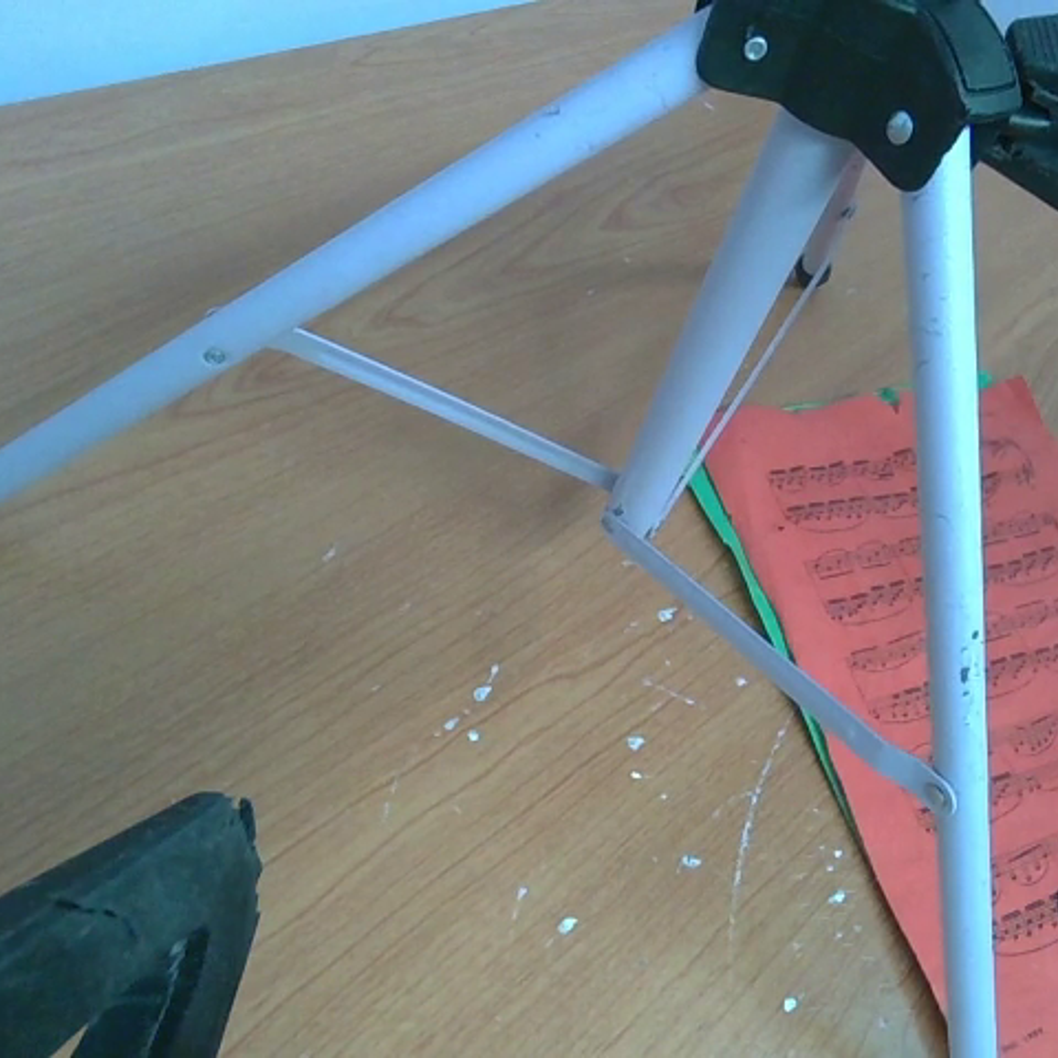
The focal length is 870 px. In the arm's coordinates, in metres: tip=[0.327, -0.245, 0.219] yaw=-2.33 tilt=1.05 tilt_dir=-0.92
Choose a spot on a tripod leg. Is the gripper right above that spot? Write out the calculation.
Tripod leg: at (940, 210)
Going straight down, the gripper lands at: (472, 1015)
Error right in the picture ≈ 0.053 m
Error up in the picture ≈ 0.117 m
Picture right, in the arm's axes = (cos(yaw), sin(yaw)) = (cos(-2.33), sin(-2.33)) = (-0.688, -0.725)
Picture up, in the arm's axes = (-sin(yaw), cos(yaw)) = (0.725, -0.688)
Move = error right × picture right + error up × picture up = 0.053 × (-0.688, -0.725) + 0.117 × (0.725, -0.688) = (0.048, -0.119) m
New position = tip + move = (0.327, -0.245) + (0.048, -0.119) = (0.375, -0.364) m
Length of the move = √(0.048² + (-0.119)²) = 0.128 m
Lined up (within 0.02 m)? 0.128 ≥ 0.02, so no
